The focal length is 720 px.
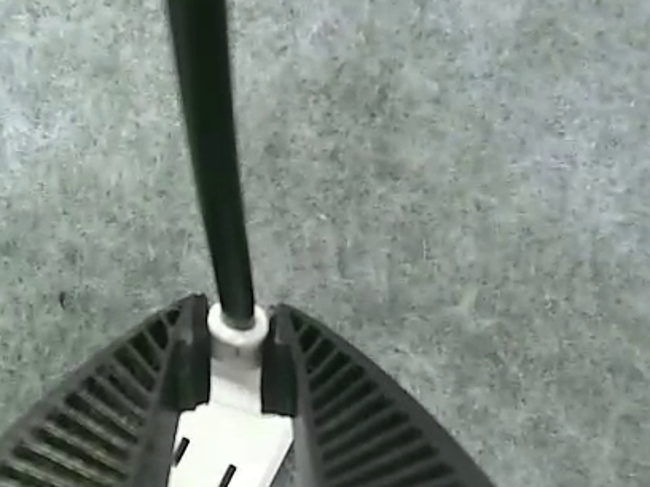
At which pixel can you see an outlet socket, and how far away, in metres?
(220, 470), 0.158 metres

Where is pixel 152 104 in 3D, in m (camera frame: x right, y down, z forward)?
(-0.046, -0.037, 0.187)

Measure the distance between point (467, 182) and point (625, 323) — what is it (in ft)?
0.16

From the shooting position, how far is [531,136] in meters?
0.18

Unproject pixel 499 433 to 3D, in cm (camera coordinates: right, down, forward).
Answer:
(4.1, 4.4, 17.4)

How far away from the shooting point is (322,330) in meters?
0.12

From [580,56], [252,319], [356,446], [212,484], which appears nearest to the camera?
[356,446]

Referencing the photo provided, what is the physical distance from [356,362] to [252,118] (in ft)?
0.30

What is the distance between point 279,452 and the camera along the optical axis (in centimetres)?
15.8

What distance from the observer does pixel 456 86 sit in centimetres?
18.1

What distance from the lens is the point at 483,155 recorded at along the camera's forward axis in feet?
0.59

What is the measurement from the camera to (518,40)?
0.18 metres

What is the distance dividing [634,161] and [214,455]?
0.12 meters

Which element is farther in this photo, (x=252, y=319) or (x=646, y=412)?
(x=646, y=412)

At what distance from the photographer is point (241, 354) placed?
4.92 inches

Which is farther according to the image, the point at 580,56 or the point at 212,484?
the point at 580,56

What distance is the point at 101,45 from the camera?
0.19 meters

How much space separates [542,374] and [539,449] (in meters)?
0.02
